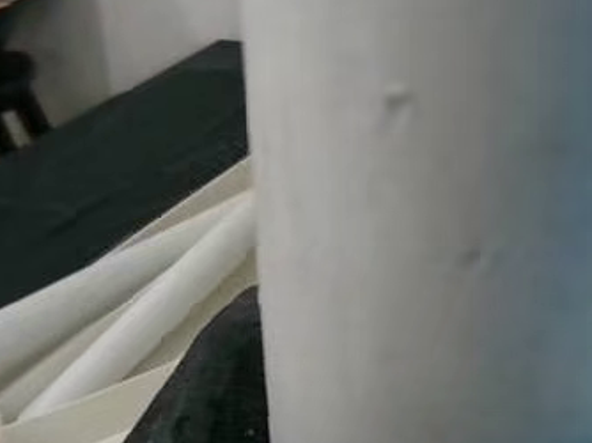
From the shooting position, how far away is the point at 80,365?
1.445 feet

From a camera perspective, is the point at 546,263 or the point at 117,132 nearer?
the point at 546,263

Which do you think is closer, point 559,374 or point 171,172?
point 559,374

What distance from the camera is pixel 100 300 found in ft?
1.591

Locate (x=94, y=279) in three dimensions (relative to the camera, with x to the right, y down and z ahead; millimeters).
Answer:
(-131, 38, 491)

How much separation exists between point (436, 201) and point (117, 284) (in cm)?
45.9

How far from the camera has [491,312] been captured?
0.185 ft

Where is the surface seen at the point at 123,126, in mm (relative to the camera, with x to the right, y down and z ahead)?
(-184, -101, 802)

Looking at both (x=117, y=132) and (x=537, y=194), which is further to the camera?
(x=117, y=132)

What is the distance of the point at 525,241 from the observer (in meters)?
0.054

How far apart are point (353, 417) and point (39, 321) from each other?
1.443 ft

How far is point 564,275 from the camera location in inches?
2.18

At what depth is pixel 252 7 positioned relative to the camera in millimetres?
59

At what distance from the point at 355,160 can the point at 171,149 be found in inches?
27.55

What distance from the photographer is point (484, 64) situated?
49 millimetres

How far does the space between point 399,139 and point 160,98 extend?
31.84 inches

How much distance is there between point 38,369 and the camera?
17.87 inches

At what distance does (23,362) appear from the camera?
453 millimetres

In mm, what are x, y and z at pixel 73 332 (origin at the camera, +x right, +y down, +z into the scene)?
(-139, 70, 473)

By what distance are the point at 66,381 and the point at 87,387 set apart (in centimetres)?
1.3

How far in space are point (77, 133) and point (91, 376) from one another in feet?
1.410
